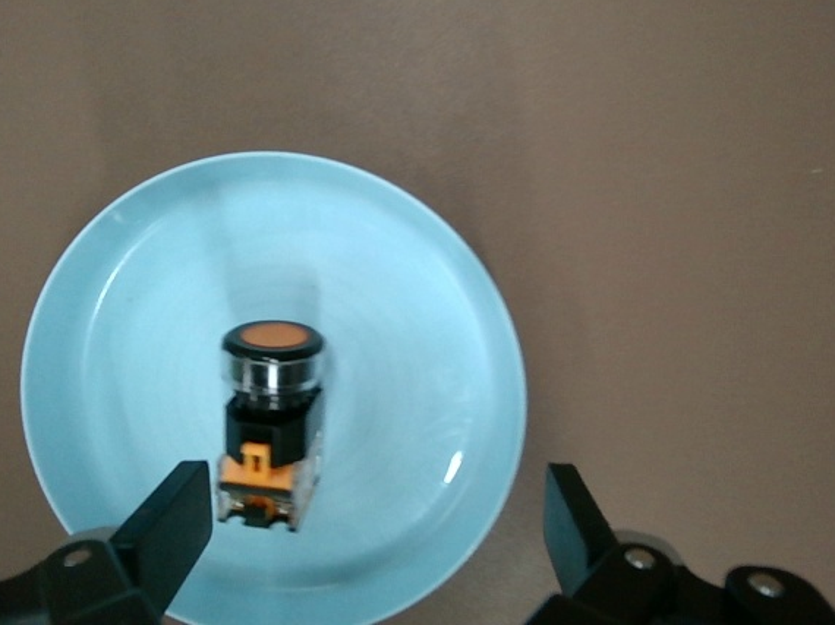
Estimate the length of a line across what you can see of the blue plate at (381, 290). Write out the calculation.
Physical size: about 18.5 cm
Edge pixels: (21, 388), (525, 388)
Size in the image = 525 - 21 = 504 px
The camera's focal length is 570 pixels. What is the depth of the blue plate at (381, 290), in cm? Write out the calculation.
Depth = focal length * physical size / size in the image = 570 * 18.5 / 504 = 20.9 cm
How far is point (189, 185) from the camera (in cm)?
20.6
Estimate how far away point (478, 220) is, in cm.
22.3
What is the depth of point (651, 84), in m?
0.218
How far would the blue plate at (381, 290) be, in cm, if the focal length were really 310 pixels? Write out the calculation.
Depth = focal length * physical size / size in the image = 310 * 18.5 / 504 = 11.4 cm
